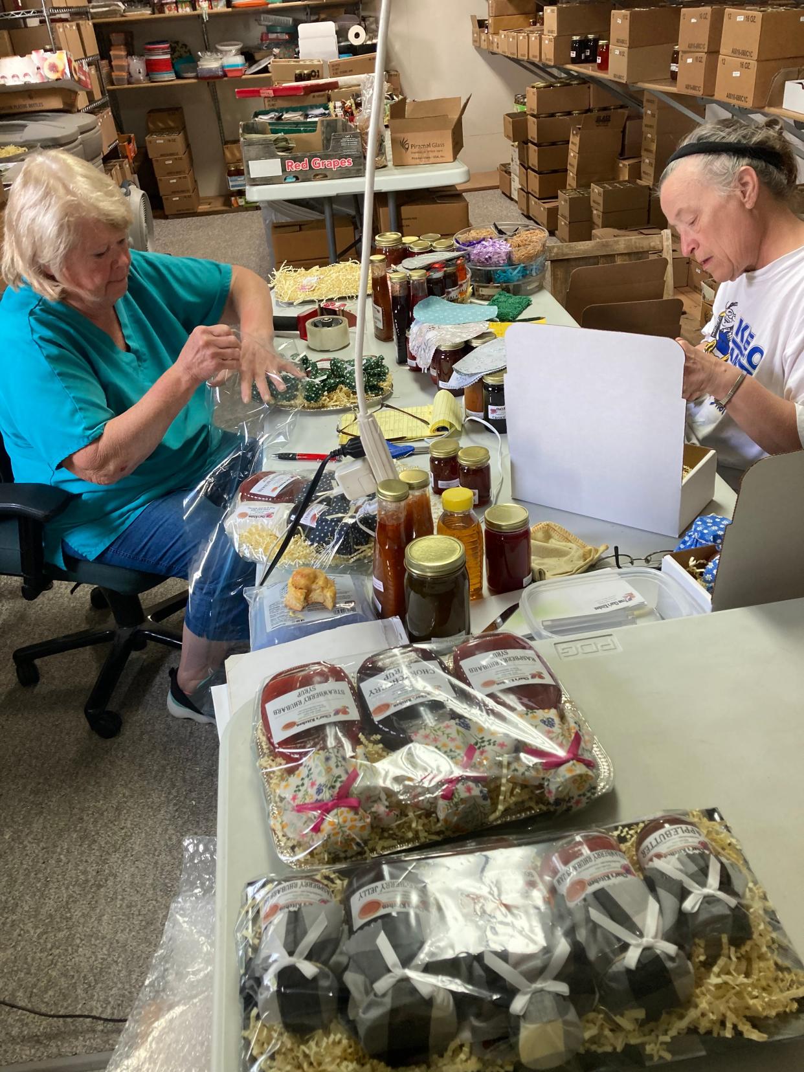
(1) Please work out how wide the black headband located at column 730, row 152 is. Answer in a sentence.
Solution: The black headband located at column 730, row 152 is roughly 0.02 meters across.
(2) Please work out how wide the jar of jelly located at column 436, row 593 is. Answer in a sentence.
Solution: The jar of jelly located at column 436, row 593 is roughly 0.07 meters across.
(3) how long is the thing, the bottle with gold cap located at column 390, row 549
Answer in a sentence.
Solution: Physically, the bottle with gold cap located at column 390, row 549 is about 0.17 meters in length.
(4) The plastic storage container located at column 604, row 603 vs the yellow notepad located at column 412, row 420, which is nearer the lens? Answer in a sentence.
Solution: Of the plastic storage container located at column 604, row 603 and the yellow notepad located at column 412, row 420, nearest the camera position is the plastic storage container.
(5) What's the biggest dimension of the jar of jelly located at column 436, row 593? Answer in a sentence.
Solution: The length of the jar of jelly located at column 436, row 593 is about 0.13 meters.
